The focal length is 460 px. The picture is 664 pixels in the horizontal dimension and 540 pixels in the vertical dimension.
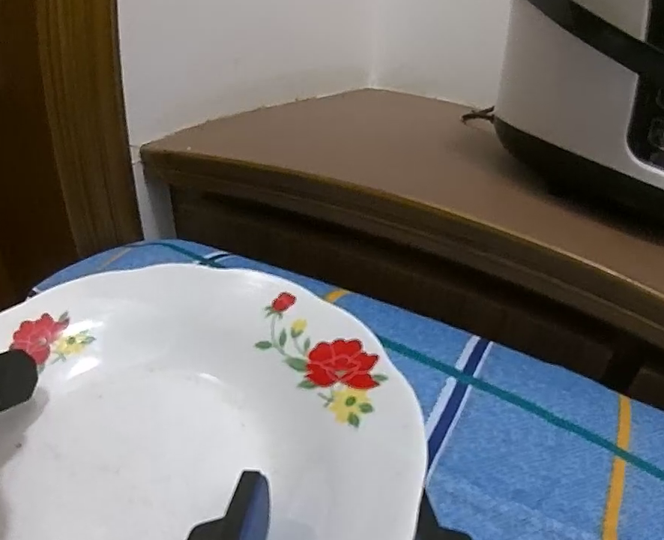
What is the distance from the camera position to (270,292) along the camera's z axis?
17.4 centimetres

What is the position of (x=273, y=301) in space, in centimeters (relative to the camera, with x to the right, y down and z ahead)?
(-2.2, 1.1, 17.1)

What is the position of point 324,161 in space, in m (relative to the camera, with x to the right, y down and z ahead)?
(-0.005, -0.074, 0.304)

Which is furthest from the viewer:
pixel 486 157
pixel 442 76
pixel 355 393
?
pixel 442 76

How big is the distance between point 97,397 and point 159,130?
27.1 cm

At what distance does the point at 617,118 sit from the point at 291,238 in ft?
0.730

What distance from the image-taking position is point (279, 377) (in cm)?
15.2

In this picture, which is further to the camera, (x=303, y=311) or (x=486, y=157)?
(x=486, y=157)

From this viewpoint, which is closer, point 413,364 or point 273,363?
point 273,363

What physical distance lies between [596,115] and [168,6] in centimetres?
31.7

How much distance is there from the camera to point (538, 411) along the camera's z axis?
17.6 cm

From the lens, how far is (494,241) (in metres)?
0.231

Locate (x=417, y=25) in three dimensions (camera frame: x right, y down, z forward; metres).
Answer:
(0.114, -0.345, 0.567)

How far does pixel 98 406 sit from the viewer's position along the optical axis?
0.146m

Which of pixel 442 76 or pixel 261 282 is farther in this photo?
pixel 442 76

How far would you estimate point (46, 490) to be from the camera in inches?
4.53

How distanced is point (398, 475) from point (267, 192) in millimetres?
231

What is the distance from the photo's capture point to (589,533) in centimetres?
12.5

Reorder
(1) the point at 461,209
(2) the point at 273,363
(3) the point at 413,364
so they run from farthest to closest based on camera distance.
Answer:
(1) the point at 461,209 → (3) the point at 413,364 → (2) the point at 273,363

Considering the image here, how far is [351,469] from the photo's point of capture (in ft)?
0.366

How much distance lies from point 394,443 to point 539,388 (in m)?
0.109

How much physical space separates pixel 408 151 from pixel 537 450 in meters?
0.244

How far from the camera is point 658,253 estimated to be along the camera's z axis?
0.766 feet
